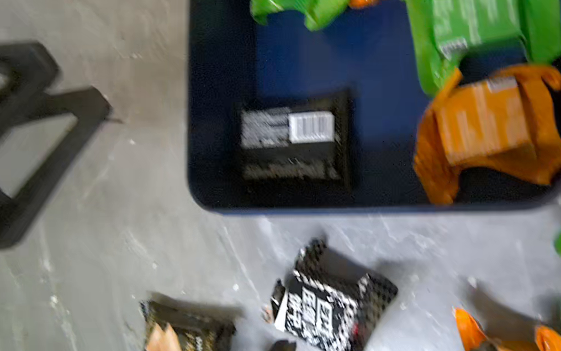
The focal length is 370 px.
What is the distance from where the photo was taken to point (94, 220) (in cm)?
34.5

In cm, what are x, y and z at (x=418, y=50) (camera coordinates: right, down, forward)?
(7.3, -6.2, 18.2)

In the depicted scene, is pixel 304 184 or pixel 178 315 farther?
pixel 178 315

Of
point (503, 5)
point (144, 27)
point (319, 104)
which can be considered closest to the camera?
point (503, 5)

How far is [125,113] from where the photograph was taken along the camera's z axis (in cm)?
33.1

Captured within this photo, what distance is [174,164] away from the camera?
0.300 metres

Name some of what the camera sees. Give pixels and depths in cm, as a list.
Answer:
- orange packet (495,130): 15.6 cm
- black packet (293,142): 22.3 cm

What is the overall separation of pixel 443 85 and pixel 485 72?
26mm

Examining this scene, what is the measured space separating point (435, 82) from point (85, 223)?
0.297 m

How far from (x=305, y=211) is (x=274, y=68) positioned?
0.100 meters

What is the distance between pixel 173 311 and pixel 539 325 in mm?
230

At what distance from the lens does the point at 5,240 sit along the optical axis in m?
0.213

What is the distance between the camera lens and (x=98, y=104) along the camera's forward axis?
0.216 meters

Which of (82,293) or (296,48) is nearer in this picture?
(296,48)

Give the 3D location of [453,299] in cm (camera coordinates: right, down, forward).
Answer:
(9.2, 6.2, 18.7)

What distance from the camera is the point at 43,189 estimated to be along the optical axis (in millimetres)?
213

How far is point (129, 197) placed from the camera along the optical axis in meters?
0.325

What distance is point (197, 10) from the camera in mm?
225
